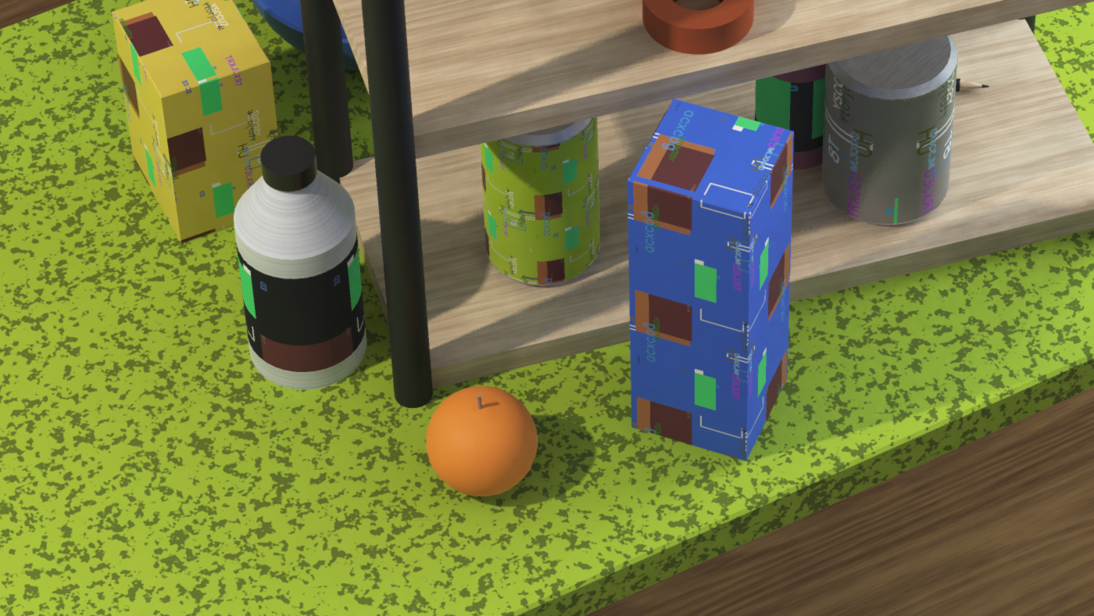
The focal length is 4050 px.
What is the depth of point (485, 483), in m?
2.204
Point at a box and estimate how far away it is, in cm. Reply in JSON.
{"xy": [709, 277], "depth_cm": 214.6}
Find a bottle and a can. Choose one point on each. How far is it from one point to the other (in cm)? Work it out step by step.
Bottle: pixel (300, 270), depth ≈ 221.7 cm
Can: pixel (890, 131), depth ≈ 227.8 cm
Difference in the image plane ≈ 33.8 cm
Depth difference = 227.8 − 221.7 = 6.1 cm
Total distance = √(difference in the image plane² + depth difference²) = √(33.8² + 6.1²) = 34.3 cm
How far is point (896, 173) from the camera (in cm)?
230.3
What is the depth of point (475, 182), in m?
2.372
